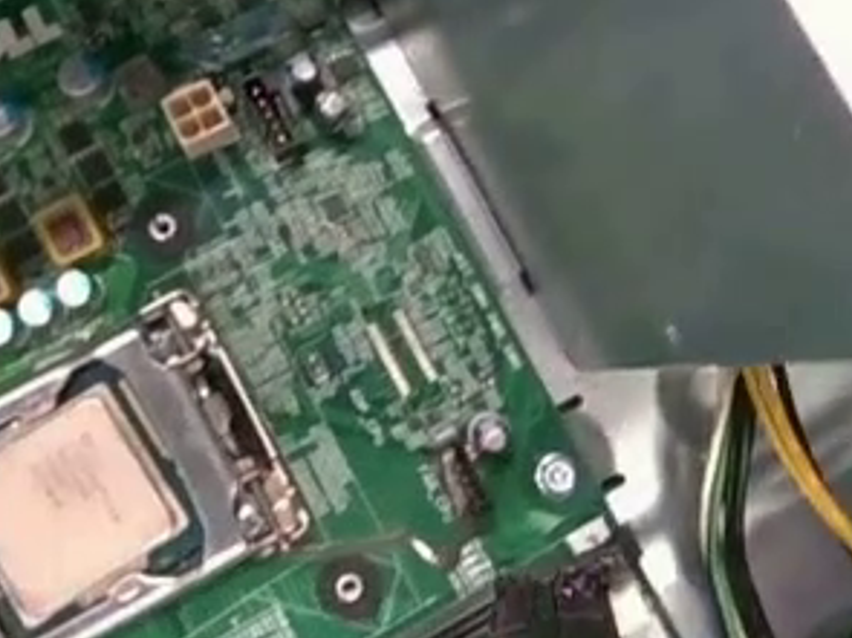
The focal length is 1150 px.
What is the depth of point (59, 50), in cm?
22.0
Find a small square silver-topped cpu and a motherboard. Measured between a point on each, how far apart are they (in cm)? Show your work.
Small square silver-topped cpu: pixel (67, 509), depth ≈ 20.0 cm
Motherboard: pixel (62, 396), depth ≈ 20.4 cm
Difference across the image ≈ 1.9 cm
Depth difference = 20.4 − 20.0 = 0.4 cm
Distance = √(difference across the image² + depth difference²) = √(1.9² + 0.4²) = 1.9 cm
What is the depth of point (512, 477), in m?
0.216
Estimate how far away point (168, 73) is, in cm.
22.1
